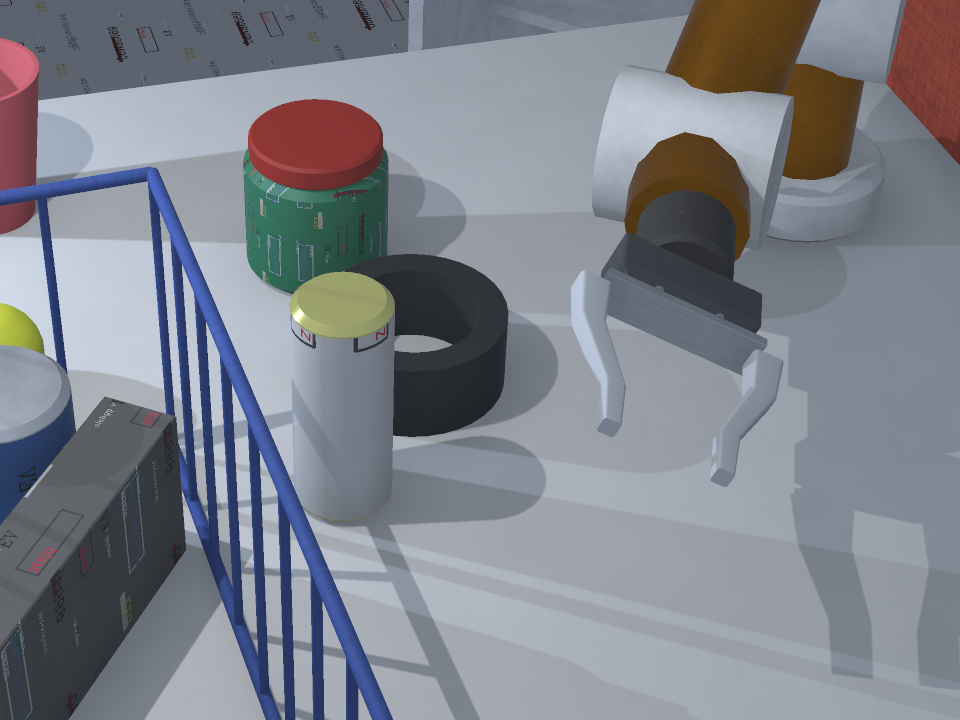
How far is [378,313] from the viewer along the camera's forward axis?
39.01 inches

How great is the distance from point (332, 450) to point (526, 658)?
147mm

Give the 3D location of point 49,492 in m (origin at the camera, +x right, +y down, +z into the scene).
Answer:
(-0.203, 0.063, 0.939)

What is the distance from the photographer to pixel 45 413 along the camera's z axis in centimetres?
96.0

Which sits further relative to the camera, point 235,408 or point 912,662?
point 235,408

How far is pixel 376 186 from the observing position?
1.185 metres

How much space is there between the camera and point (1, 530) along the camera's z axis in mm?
918

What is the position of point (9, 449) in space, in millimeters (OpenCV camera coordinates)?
(-225, 43, 952)

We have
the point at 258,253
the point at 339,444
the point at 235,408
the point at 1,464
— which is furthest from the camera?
the point at 258,253

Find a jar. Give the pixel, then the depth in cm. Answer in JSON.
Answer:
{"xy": [314, 191], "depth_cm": 116.8}

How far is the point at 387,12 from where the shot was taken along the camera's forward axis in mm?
2851

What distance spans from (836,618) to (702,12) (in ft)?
1.122

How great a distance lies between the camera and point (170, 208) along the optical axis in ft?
3.139

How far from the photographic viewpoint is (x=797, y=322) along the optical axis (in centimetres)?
121.8

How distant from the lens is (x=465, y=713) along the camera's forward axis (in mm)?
967

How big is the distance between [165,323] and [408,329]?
0.629 feet

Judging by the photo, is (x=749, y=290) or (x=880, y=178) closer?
(x=749, y=290)

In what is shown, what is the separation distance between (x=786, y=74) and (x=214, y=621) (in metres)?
0.435
